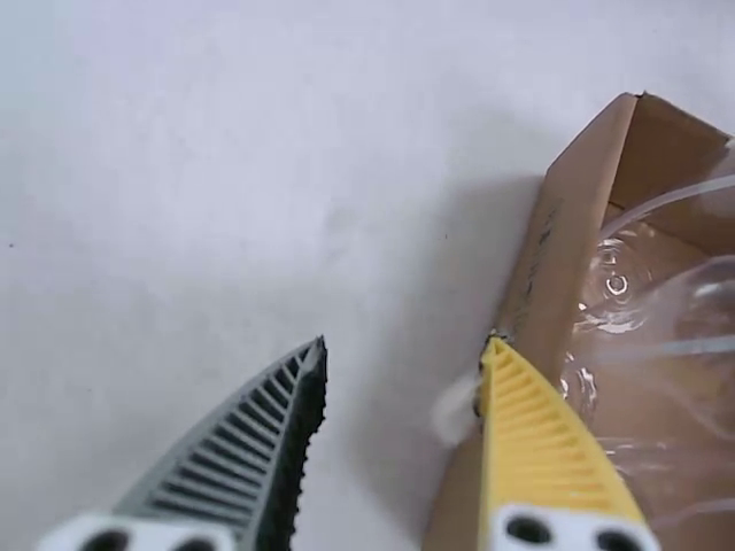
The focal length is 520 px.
Hey, which is nearer the camera, the spot at (675, 40) or the spot at (206, 234)? the spot at (206, 234)
Could you tell me how far apart the spot at (249, 254) and the spot at (675, 40) really are in inches? A rough figure will do. 9 inches
what is distance of the spot at (136, 338) to the camera
(Unit: inches) A rough figure will do. 7 inches
How far is it from the spot at (206, 234) over to the spot at (400, 117) in inches? A rough figure will do. 4 inches
Ranking the spot at (249, 254) and the spot at (400, 117) by distance from the camera, which comes out farther? the spot at (400, 117)
